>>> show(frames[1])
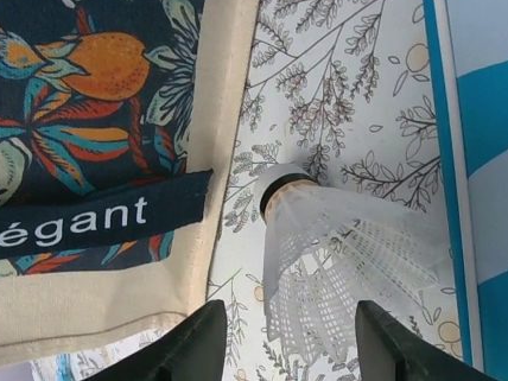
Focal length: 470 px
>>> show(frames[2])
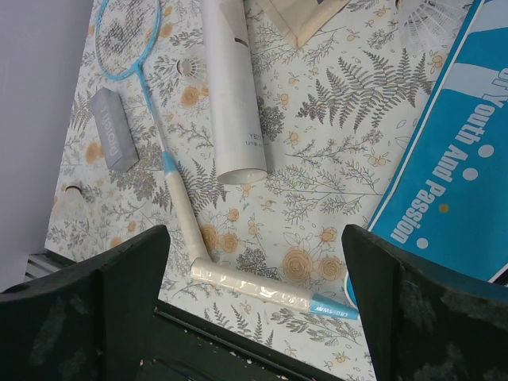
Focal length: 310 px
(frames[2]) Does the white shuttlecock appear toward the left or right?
Right.
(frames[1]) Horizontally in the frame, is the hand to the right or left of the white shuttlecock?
Left.
